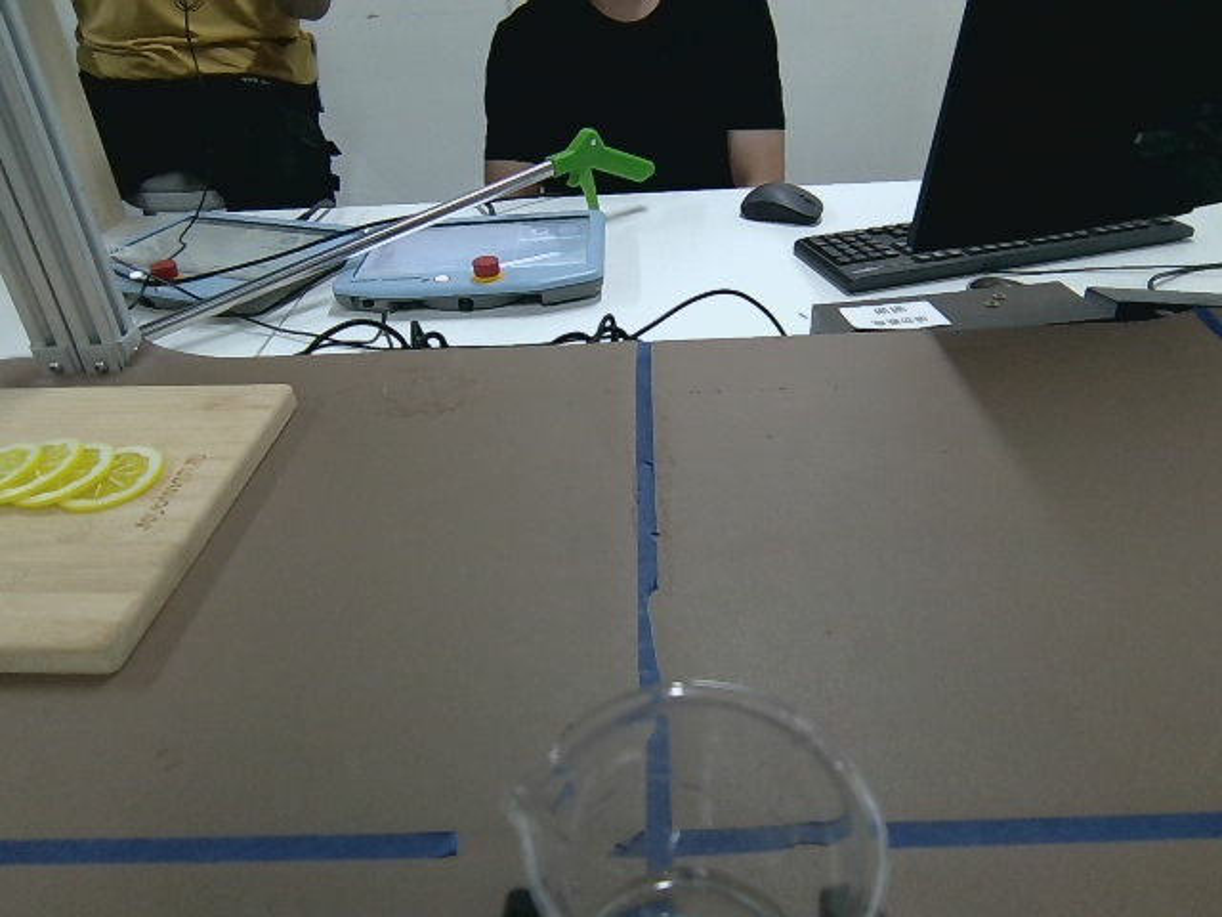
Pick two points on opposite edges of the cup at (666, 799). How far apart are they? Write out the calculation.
Physical span ~ 13.3 cm
Edge pixels: (508, 799), (871, 799)
Span in the image = 871 - 508 = 363 px
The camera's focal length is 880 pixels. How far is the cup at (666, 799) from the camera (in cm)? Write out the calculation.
Depth = focal length * physical span / span in the image = 880 * 13.3 / 363 = 32.2 cm
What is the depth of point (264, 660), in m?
0.398
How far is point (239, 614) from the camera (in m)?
0.424
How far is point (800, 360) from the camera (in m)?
0.614
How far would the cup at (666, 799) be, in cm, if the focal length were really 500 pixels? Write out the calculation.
Depth = focal length * physical span / span in the image = 500 * 13.3 / 363 = 18.3 cm
